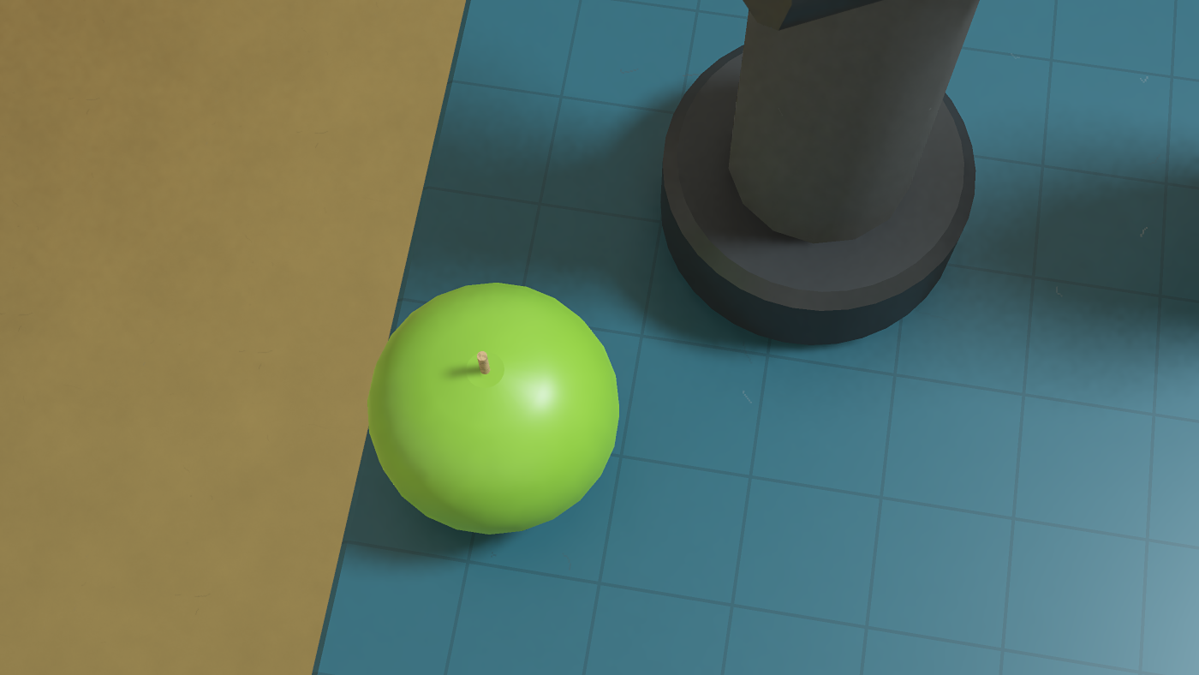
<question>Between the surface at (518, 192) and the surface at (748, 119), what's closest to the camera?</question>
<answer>the surface at (748, 119)</answer>
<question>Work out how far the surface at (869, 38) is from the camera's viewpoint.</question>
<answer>approx. 353 mm</answer>
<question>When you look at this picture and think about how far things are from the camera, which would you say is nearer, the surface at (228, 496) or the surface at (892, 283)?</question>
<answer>the surface at (892, 283)</answer>
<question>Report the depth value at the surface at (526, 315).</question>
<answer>approx. 424 mm</answer>
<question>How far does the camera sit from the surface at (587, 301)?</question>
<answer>approx. 487 mm</answer>
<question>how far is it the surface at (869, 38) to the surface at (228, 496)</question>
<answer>approx. 955 mm</answer>
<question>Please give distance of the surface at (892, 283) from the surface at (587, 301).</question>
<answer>approx. 91 mm</answer>
